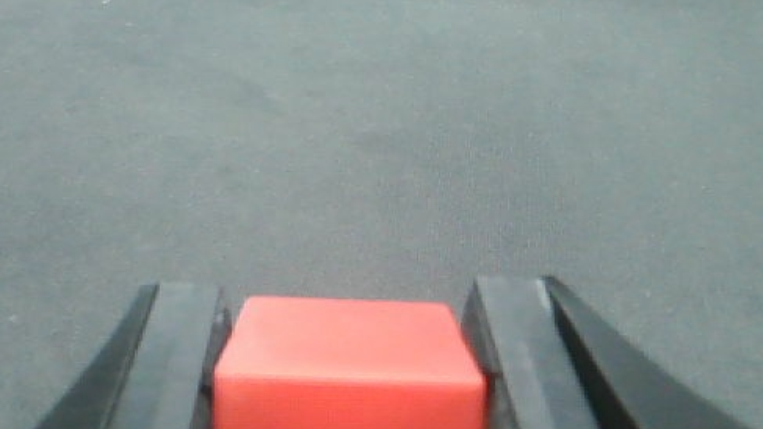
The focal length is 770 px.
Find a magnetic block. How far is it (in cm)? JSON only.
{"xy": [350, 401], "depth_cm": 9.5}
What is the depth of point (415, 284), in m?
0.50
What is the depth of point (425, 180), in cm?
59.7
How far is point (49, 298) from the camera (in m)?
0.49
